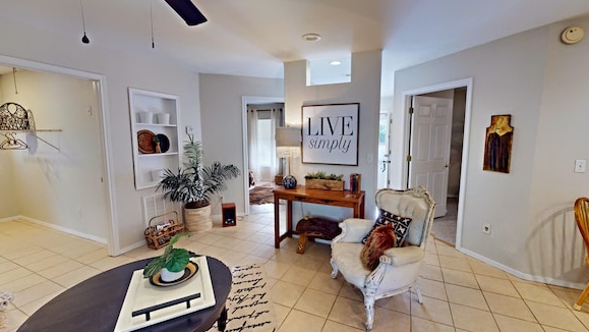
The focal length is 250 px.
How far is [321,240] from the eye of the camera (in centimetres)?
342

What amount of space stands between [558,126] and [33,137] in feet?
22.2

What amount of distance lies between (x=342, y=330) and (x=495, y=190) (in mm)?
2225

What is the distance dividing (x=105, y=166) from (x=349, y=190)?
2.93m

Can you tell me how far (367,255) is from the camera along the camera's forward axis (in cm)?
206

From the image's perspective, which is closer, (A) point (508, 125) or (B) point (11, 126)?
(A) point (508, 125)

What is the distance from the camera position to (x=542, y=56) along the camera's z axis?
7.27 ft

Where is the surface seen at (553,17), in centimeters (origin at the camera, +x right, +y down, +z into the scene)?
(226, -129, 203)

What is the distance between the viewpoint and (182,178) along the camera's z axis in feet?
12.1

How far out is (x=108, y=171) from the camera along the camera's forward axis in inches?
120

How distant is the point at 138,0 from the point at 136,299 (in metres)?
2.04

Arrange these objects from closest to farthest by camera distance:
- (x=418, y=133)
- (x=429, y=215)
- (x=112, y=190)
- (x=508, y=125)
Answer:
(x=429, y=215) < (x=508, y=125) < (x=112, y=190) < (x=418, y=133)

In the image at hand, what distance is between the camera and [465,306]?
2.10 m

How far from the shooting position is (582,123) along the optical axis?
2131 millimetres

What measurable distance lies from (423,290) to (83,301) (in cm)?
259

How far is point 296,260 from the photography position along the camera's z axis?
2965 mm

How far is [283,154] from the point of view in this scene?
3337 mm

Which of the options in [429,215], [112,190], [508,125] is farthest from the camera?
[112,190]

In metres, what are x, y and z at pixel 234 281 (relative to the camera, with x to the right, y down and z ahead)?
(-0.60, 1.17, 2.58)

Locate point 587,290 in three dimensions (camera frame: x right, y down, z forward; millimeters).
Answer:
(2430, 1030, 1964)

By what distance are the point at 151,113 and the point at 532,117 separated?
4.44 metres

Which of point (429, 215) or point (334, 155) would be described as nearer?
point (429, 215)

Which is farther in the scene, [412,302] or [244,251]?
[244,251]
